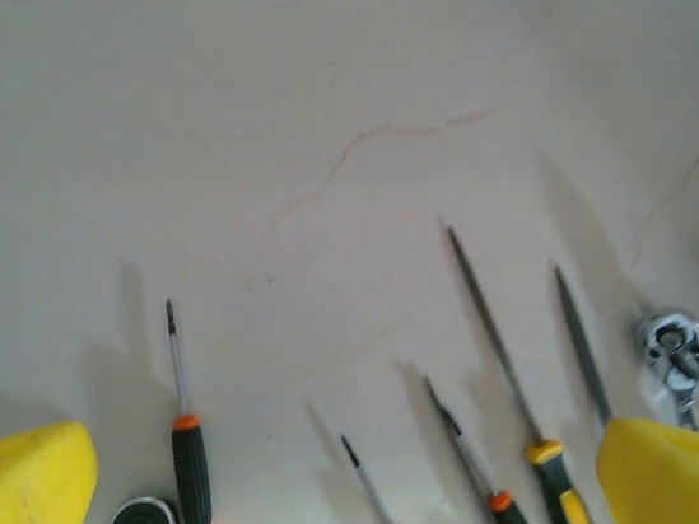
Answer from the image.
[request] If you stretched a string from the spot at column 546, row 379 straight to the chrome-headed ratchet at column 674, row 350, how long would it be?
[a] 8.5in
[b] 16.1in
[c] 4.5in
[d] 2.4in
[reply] d
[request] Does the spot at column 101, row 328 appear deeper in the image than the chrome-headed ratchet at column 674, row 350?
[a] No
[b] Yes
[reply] a
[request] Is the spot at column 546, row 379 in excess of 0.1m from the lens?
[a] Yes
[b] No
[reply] a
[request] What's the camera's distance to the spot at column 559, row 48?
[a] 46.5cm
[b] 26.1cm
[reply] b
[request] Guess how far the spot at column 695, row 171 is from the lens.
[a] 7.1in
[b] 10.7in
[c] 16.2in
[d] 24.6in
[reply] b
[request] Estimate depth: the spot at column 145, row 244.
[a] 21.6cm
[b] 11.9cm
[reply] a
